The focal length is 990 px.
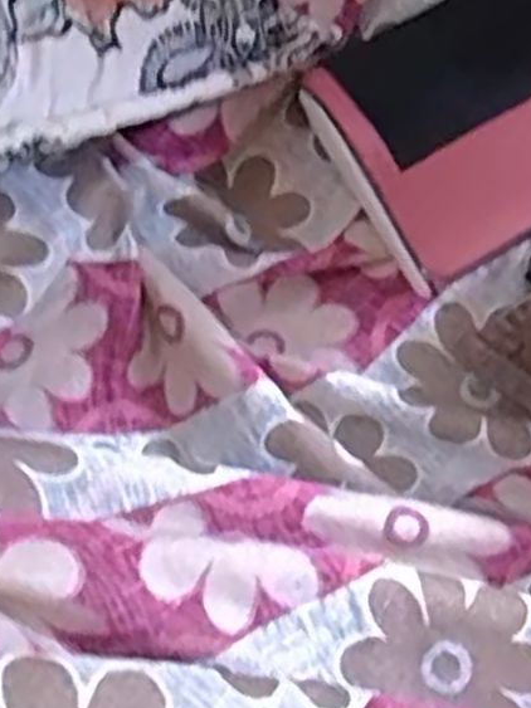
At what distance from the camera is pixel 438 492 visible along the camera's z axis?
0.813 m

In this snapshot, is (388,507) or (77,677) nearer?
(77,677)

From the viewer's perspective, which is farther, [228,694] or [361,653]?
[361,653]

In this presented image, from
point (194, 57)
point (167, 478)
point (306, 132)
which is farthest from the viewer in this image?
point (306, 132)

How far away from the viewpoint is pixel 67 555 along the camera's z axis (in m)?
0.592

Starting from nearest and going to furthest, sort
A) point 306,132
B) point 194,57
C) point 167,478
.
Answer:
1. point 167,478
2. point 194,57
3. point 306,132

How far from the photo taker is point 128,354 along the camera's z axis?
0.818m

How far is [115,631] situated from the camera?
0.606 metres

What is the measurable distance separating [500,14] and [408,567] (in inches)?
18.22

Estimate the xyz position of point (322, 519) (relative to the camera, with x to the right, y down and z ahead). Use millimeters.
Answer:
(42, 119, 723)

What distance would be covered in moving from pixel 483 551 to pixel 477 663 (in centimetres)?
8.9

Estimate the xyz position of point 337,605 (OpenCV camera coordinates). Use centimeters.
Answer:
(4.9, 16.5, 66.9)

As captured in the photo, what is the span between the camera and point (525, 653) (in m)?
0.689

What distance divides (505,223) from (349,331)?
0.525 ft

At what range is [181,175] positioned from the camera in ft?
2.726

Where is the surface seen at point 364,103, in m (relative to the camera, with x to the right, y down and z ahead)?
(0.082, -0.207, 0.799)

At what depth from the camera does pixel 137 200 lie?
0.825m

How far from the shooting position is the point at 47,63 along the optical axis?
2.293ft

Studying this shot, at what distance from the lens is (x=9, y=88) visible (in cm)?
68.1

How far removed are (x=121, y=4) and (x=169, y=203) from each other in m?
0.169

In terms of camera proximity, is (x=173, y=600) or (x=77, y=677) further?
(x=173, y=600)

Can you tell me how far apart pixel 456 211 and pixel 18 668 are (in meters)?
0.483

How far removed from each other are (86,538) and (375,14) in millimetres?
532
